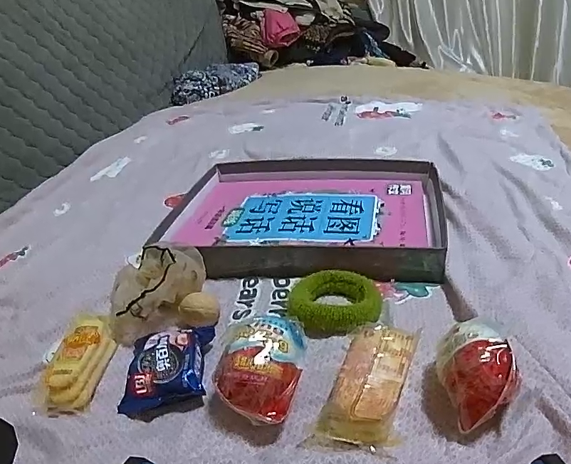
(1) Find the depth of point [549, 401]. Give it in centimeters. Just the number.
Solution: 22.7
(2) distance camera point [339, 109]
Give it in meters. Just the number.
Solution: 0.946
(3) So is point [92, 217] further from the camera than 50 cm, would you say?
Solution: yes
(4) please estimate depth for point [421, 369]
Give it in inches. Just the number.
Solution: 11.0
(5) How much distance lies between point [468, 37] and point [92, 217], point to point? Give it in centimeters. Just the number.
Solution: 247.2
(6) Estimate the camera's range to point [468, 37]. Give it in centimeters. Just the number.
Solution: 231.3
